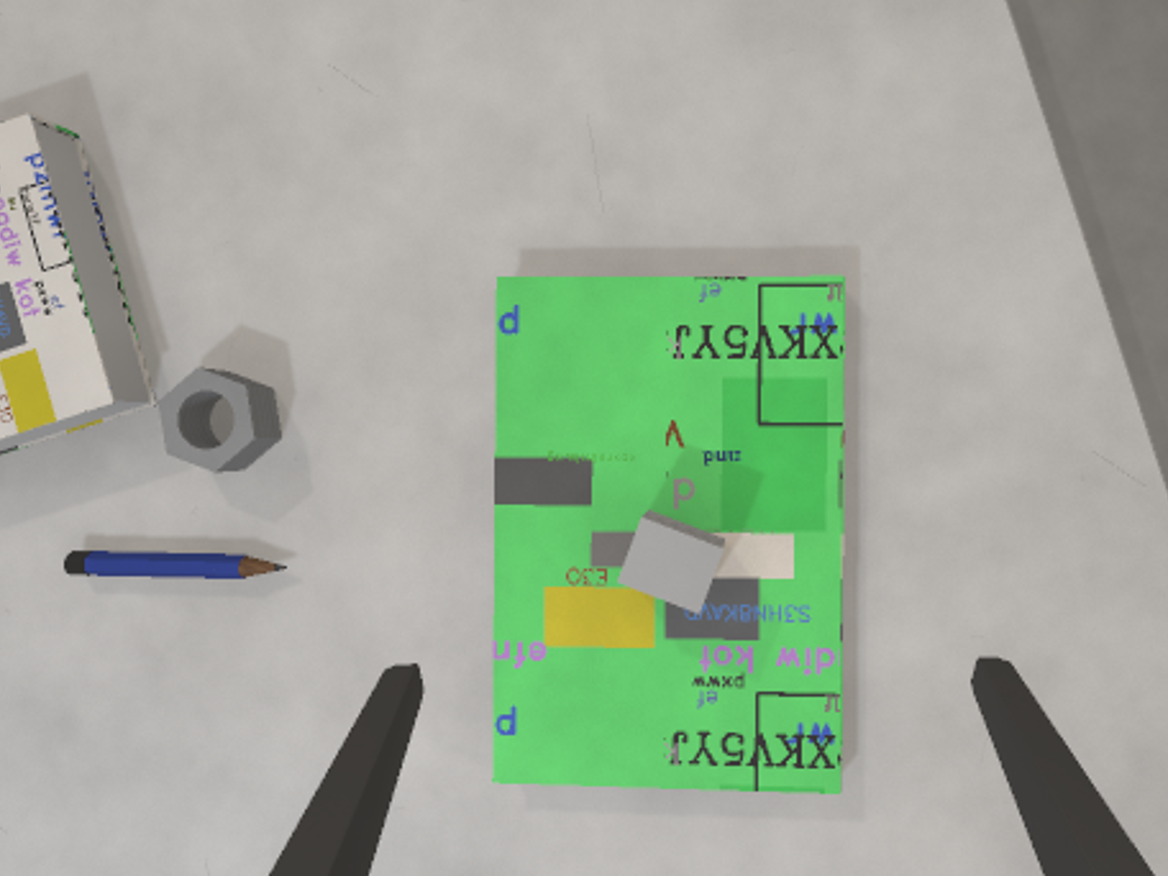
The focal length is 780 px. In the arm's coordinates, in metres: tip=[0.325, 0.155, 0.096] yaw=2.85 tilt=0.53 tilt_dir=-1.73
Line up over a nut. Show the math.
Nut: pixel (195, 421)
Spot straight below the gripper: (716, 532)
Gap right in the picture: about -0.224 m
Gap up in the picture: about 0.047 m
Picture right, in the arm's axes = (cos(yaw), sin(yaw)) = (cos(2.85), sin(2.85)) = (-0.958, 0.287)
Picture up, in the arm's axes = (-sin(yaw), cos(yaw)) = (-0.287, -0.958)
Move = gap right * picture right + gap up * picture up = -0.224 * (-0.958, 0.287) + 0.047 * (-0.287, -0.958) = (0.201, -0.109) m
Target = tip + move = (0.325, 0.155) + (0.201, -0.109) = (0.526, 0.046) m
Distance to move = sqrt(0.201^2 + (-0.109)^2) = 0.229 m
Lined up already (within 0.02 m)? 0.229 >= 0.02, so no
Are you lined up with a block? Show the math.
Block: pixel (672, 562)
Spot straight below the gripper: (716, 532)
Gap right in the picture: about -0.017 m
Gap up in the picture: about -0.007 m
Picture right, in the arm's axes = (cos(yaw), sin(yaw)) = (cos(2.85), sin(2.85)) = (-0.958, 0.287)
Picture up, in the arm's axes = (-sin(yaw), cos(yaw)) = (-0.287, -0.958)
Move = gap right * picture right + gap up * picture up = -0.017 * (-0.958, 0.287) + (-0.007) * (-0.287, -0.958) = (0.018, 0.002) m
Target = tip + move = (0.325, 0.155) + (0.018, 0.002) = (0.343, 0.157) m
Distance to move = sqrt(0.018^2 + 0.002^2) = 0.018 m
Lined up (within 0.02 m)? 0.018 < 0.02, so yes
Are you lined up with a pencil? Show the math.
Pencil: pixel (165, 564)
Spot straight below the gripper: (716, 532)
Gap right in the picture: about -0.238 m
Gap up in the picture: about -0.015 m
Picture right, in the arm's axes = (cos(yaw), sin(yaw)) = (cos(2.85), sin(2.85)) = (-0.958, 0.287)
Picture up, in the arm's axes = (-sin(yaw), cos(yaw)) = (-0.287, -0.958)
Move = gap right * picture right + gap up * picture up = -0.238 * (-0.958, 0.287) + (-0.015) * (-0.287, -0.958) = (0.232, -0.054) m
Target = tip + move = (0.325, 0.155) + (0.232, -0.054) = (0.557, 0.101) m
Distance to move = sqrt(0.232^2 + (-0.054)^2) = 0.238 m
Lined up (within 0.02 m)? 0.238 >= 0.02, so no
